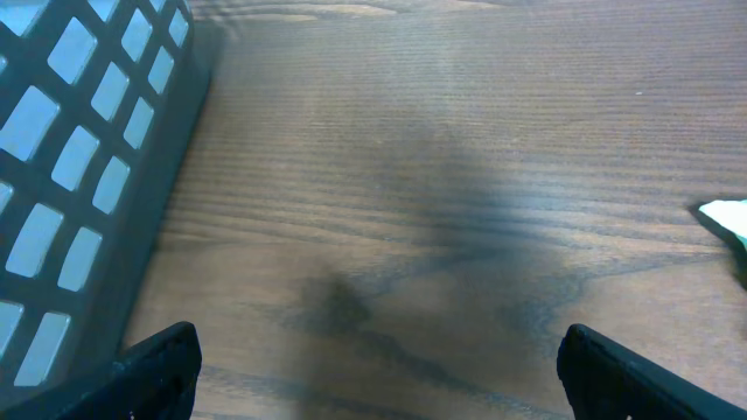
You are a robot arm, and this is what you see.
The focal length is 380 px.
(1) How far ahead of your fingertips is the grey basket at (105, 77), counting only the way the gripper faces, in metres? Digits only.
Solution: 0.101
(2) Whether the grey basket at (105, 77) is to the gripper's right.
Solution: no
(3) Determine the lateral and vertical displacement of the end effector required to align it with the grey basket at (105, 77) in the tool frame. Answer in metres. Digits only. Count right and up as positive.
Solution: [-0.117, 0.052]
